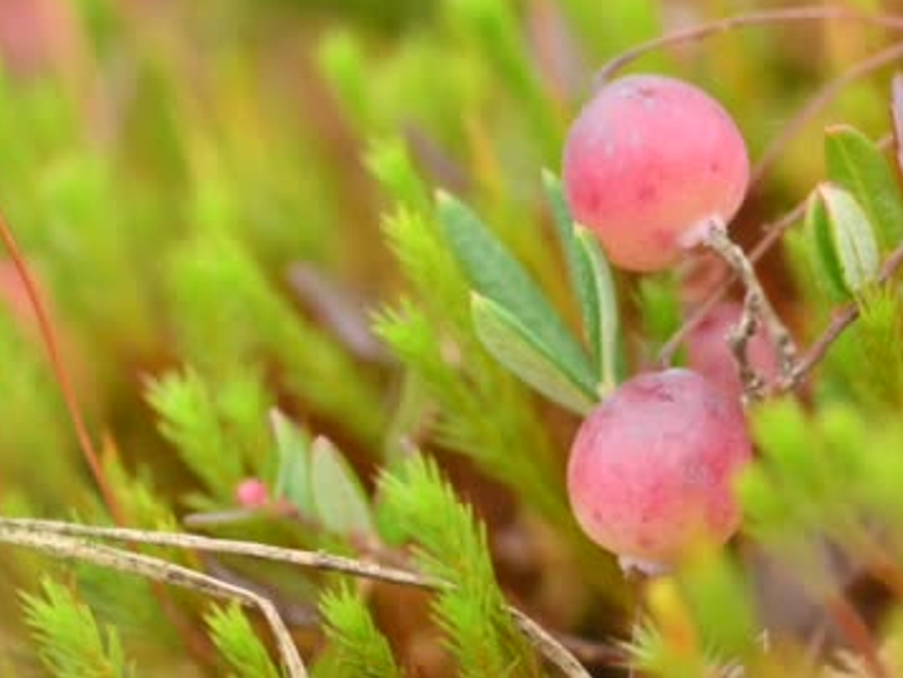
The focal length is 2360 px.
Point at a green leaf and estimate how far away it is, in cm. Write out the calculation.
Pixel: (512, 289)
Opposite edges: (438, 196), (593, 388)
Size in pixels = sqrt((593 - 438)^2 + (388 - 196)^2) = 247 px
Physical size ≈ 1.4 cm
Depth = focal length * physical size / size in pixels = 2360 * 1.4 / 247 = 13.4 cm
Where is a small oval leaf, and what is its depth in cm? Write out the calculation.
Pixel: (572, 259)
Opposite edges: (547, 170), (600, 363)
Size in pixels = sqrt((600 - 547)^2 + (363 - 170)^2) = 200 px
Physical size ≈ 1.1 cm
Depth = focal length * physical size / size in pixels = 2360 * 1.1 / 200 = 13.0 cm
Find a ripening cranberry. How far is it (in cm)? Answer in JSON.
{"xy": [658, 469], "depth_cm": 11.4}
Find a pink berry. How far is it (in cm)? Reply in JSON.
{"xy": [653, 168], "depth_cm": 11.9}
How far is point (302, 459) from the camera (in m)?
0.13
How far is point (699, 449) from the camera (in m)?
0.12
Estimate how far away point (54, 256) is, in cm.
16.6
